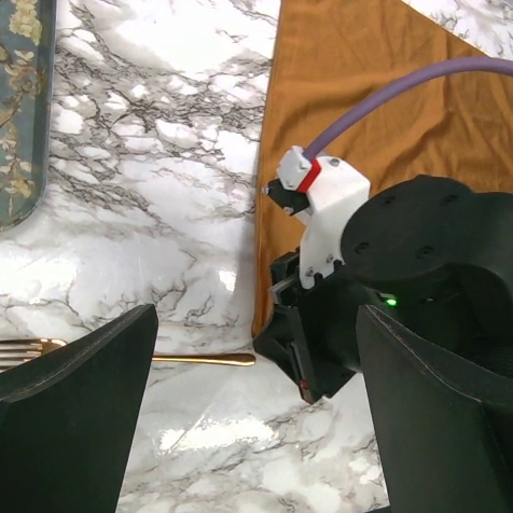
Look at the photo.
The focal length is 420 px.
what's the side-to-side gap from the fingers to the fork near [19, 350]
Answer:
left by 181 millimetres
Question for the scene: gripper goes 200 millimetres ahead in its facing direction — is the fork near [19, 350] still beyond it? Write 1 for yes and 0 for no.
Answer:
0
